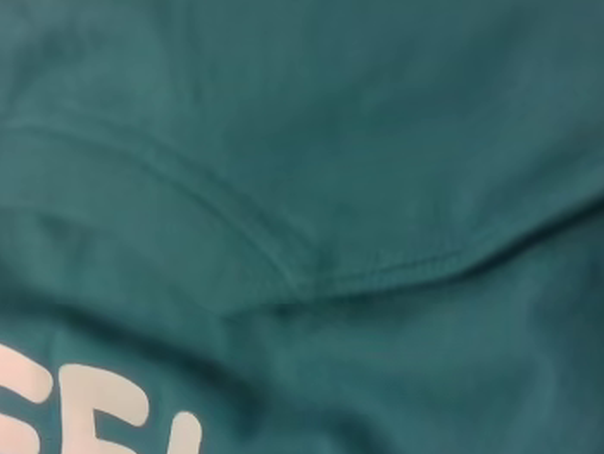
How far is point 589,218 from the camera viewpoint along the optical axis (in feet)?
0.750

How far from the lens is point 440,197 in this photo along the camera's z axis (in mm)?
246

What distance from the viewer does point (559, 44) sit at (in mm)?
236

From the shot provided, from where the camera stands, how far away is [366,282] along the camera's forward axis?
0.250 metres

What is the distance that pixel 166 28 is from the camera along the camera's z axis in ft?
0.950

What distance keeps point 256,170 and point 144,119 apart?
39 millimetres

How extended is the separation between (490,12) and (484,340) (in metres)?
0.074

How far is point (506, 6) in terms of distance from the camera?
24.2 cm

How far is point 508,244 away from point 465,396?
3.5 centimetres

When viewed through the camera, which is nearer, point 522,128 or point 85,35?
point 522,128

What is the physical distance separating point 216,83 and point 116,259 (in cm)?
5.8

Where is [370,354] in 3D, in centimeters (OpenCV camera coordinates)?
(1.6, 3.1, 24.9)

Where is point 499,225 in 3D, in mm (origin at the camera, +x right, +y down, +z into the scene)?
(44, 0, 235)

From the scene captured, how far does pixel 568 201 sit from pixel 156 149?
0.377 ft

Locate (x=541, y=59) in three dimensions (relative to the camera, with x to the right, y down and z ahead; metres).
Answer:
(0.053, -0.037, 0.237)

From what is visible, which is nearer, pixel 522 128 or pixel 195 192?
pixel 522 128

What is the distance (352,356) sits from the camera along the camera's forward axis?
252 mm

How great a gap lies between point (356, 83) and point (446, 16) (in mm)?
27

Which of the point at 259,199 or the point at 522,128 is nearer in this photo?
the point at 522,128

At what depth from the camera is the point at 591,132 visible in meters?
0.228

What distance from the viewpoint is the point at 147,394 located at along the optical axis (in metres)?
0.277
